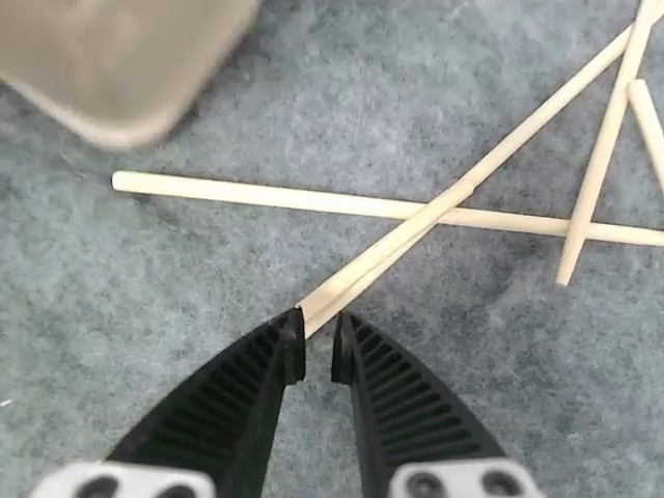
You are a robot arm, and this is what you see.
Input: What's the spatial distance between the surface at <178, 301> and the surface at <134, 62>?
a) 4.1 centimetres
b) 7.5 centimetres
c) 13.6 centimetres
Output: b
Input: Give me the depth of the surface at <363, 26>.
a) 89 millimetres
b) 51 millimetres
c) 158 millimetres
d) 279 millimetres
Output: c
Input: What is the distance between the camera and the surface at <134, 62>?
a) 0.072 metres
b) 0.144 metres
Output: b
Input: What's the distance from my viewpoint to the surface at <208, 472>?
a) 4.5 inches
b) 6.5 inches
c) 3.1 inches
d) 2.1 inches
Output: c
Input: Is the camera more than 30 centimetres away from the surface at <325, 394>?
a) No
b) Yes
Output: a
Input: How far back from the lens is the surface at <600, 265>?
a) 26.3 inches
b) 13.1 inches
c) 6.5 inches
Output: c
